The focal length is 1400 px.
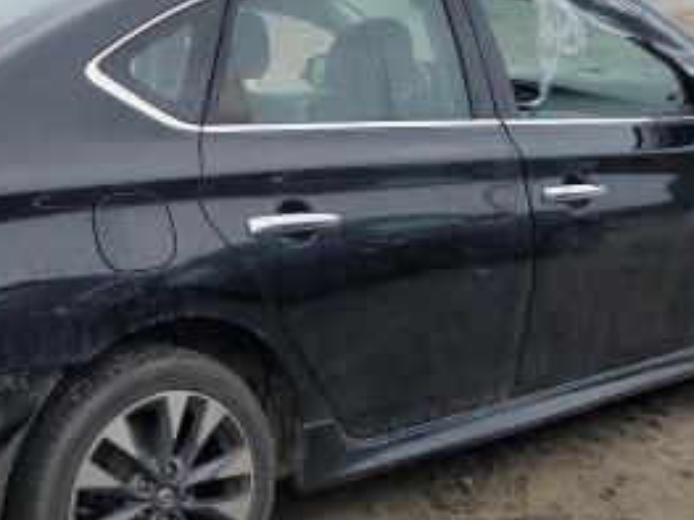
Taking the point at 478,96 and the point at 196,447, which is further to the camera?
the point at 478,96

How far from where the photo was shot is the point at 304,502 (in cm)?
424

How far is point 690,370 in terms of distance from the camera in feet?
15.5

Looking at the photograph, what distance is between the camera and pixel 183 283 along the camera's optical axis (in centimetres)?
321

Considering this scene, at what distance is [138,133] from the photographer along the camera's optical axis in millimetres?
3236

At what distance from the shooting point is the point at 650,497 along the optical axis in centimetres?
432

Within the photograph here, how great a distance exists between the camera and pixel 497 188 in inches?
156

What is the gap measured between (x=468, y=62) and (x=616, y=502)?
1.39 m

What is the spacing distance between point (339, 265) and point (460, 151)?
1.83 feet

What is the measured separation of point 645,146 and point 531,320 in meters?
0.74

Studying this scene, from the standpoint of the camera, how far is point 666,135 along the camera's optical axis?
14.8ft

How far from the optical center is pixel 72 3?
11.1 ft

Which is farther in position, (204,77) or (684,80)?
(684,80)

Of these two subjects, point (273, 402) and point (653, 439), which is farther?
point (653, 439)

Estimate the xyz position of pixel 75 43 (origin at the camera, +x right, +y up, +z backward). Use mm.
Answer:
(-632, 504, -3230)

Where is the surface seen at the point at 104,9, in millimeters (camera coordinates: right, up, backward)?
(-582, 601, -3335)

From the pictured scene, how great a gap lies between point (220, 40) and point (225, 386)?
2.82 feet

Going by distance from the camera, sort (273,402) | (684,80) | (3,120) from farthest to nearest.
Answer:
(684,80) → (273,402) → (3,120)

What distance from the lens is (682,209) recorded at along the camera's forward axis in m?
4.53

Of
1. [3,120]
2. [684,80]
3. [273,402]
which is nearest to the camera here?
[3,120]

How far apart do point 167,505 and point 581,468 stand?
171 centimetres

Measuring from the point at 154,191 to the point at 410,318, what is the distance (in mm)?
872

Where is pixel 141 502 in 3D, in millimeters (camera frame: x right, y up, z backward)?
(-482, -569, -3232)
